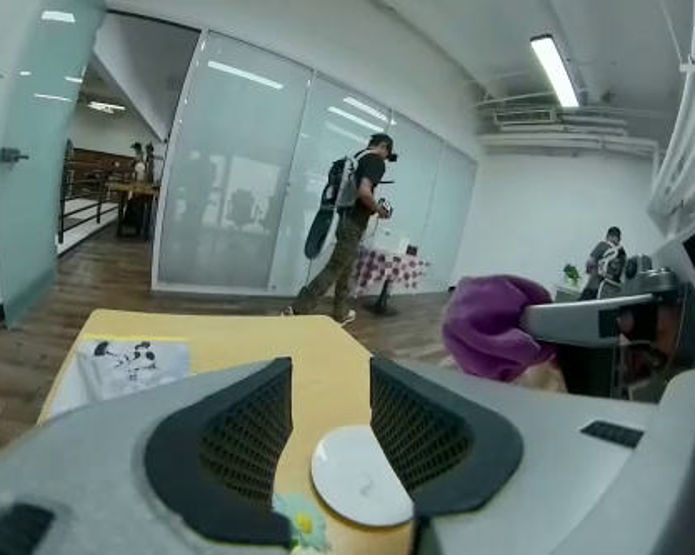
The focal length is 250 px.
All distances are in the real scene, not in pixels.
Operator: distance the point at 110,167 and the point at 419,322
A rough figure will do.
Robot: I get 4.7 m.
Operator: distance the point at 425,70 and the point at 137,69
A rough figure will do.
Robot: I get 3.5 m.
Operator: distance the point at 420,139 and the point at 205,34
A rough figure will do.
Robot: I get 2.7 m.
Operator: For this image, determine the depth of the point at 420,139. A rough figure will do.
Robot: 2.9 m or so.
Operator: Please verify whether the lens is less than 3.9 m from the point at 137,69.
Robot: yes
Operator: Between the point at 110,167 and the point at 540,159, how much farther out is the latter? A rough figure will do.
Robot: 0.6 m.
